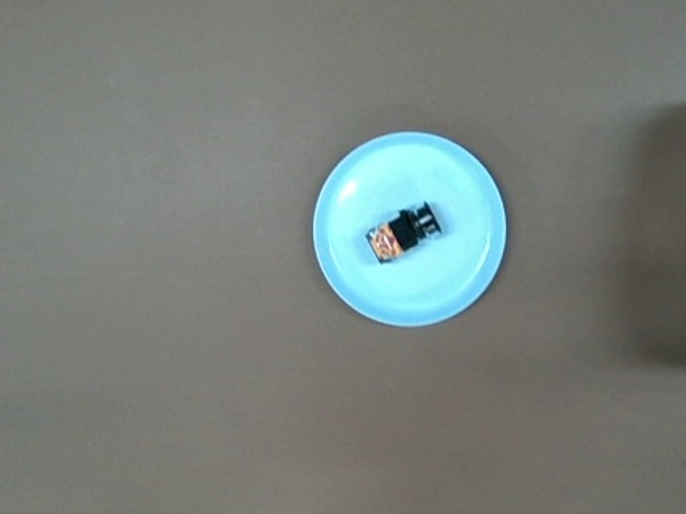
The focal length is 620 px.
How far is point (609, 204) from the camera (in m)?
0.60
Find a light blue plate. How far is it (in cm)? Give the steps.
Location: (400, 171)
Opposite edges: (409, 132), (409, 325)
Size in the image = 325 - 132 = 193 px
Physical size: about 18.6 cm
Depth = focal length * physical size / size in the image = 620 * 18.6 / 193 = 59.8 cm
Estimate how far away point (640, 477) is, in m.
0.65
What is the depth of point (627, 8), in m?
0.57
